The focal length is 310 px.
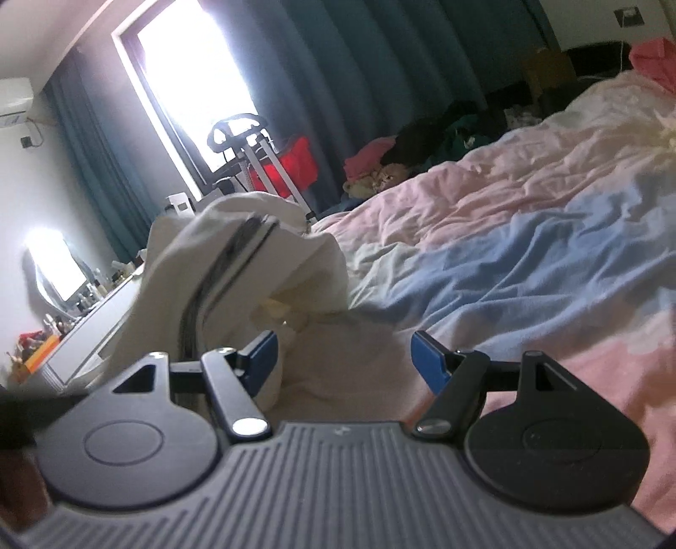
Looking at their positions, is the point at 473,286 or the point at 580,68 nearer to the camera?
the point at 473,286

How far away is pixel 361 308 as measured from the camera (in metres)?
0.354

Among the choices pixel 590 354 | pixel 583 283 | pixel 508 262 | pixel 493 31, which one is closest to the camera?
pixel 590 354

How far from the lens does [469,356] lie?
9.2 cm

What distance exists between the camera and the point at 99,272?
1640 millimetres

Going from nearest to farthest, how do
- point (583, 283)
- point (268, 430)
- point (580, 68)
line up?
1. point (268, 430)
2. point (583, 283)
3. point (580, 68)

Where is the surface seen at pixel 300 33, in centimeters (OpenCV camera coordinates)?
(-23.7, -125.3, 133.3)

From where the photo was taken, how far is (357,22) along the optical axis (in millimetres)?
1282

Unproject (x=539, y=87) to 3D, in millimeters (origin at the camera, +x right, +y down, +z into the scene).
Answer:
(879, -819, 1052)

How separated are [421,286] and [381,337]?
0.246ft

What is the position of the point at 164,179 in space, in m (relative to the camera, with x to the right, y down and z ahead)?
(-1.229, -0.606, 1.843)

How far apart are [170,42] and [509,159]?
2200mm

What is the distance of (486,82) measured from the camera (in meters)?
1.314

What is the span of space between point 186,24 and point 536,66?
80.85 inches

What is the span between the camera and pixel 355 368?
0.895 feet

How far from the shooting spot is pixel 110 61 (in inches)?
56.95

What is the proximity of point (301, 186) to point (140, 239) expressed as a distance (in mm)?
1389

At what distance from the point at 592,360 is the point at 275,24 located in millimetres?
1891

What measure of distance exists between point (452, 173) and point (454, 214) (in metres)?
0.120

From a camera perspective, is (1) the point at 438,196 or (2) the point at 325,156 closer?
(1) the point at 438,196

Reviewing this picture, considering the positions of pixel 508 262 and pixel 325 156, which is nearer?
pixel 508 262

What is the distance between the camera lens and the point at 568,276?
8.91 inches

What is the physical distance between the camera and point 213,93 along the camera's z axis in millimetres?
1626
